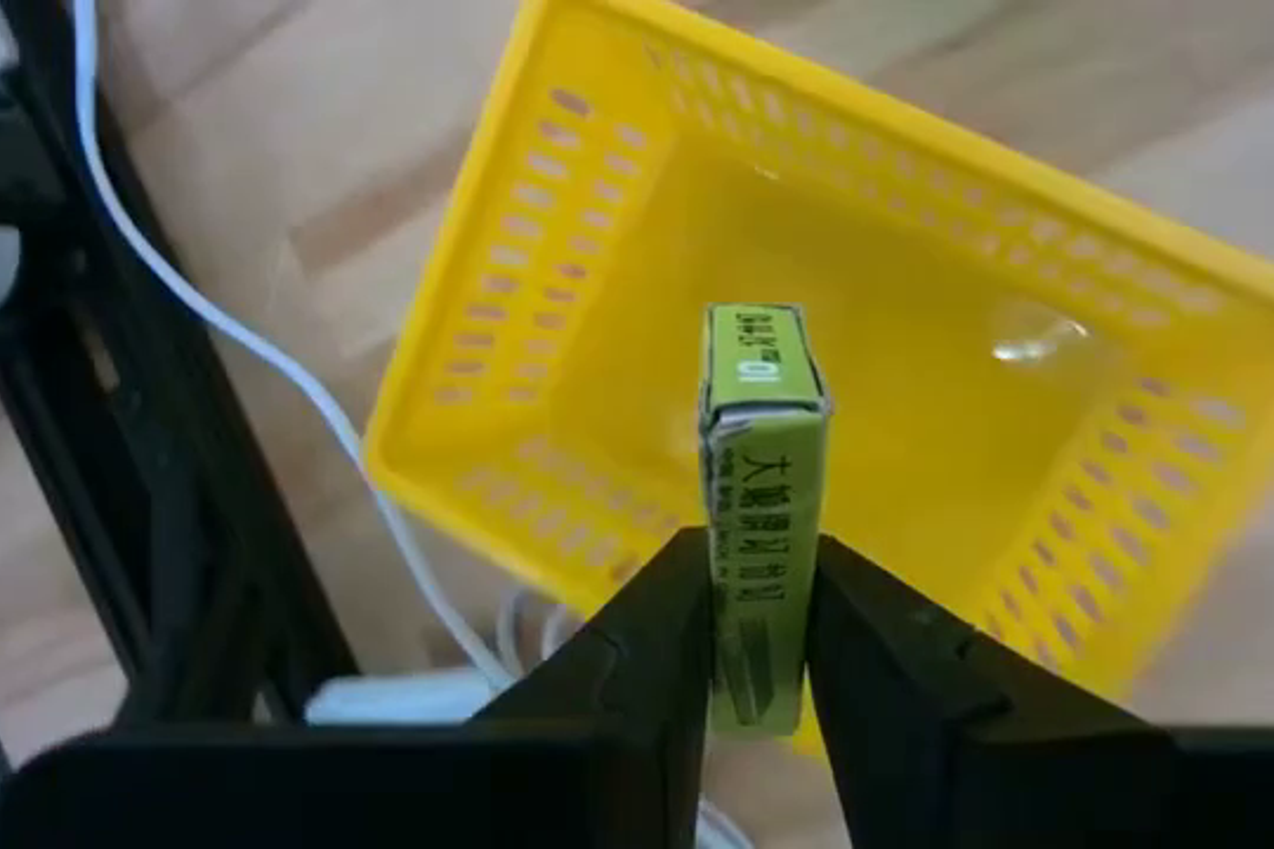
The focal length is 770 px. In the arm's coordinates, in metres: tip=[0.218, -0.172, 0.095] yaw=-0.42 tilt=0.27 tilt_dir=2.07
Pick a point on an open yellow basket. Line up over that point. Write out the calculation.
Open yellow basket: pixel (963, 496)
Going straight down, the gripper lands at: (756, 562)
Error right in the image ≈ 0.039 m
Error up in the image ≈ -0.011 m (as if seen from straight overhead; perspective puts the point's pixel above the landing spot)
Image right, in the arm's axes = (cos(yaw), sin(yaw)) = (cos(-0.42), sin(-0.42)) = (0.913, -0.408)
Image up, in the arm's axes = (-sin(yaw), cos(yaw)) = (0.408, 0.913)
Move = error right * image right + error up * image up = 0.039 * (0.913, -0.408) + (-0.011) * (0.408, 0.913) = (0.031, -0.026) m
Target = tip + move = (0.218, -0.172) + (0.031, -0.026) = (0.249, -0.198) m
Distance to move = sqrt(0.031^2 + (-0.026)^2) = 0.040 m
Lined up to begin with (within 0.02 m)? 0.040 >= 0.02, so no
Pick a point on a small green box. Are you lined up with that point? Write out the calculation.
Small green box: pixel (763, 404)
Going straight down, the gripper lands at: (756, 562)
Error right in the image ≈ 0.004 m
Error up in the image ≈ 0.027 m
Image right, in the arm's axes = (cos(yaw), sin(yaw)) = (cos(-0.42), sin(-0.42)) = (0.913, -0.408)
Image up, in the arm's axes = (-sin(yaw), cos(yaw)) = (0.408, 0.913)
Move = error right * image right + error up * image up = 0.004 * (0.913, -0.408) + 0.027 * (0.408, 0.913) = (0.015, 0.023) m
Target = tip + move = (0.218, -0.172) + (0.015, 0.023) = (0.233, -0.149) m
Distance to move = sqrt(0.015^2 + 0.023^2) = 0.027 m
Lined up (within 0.02 m)? 0.027 >= 0.02, so no
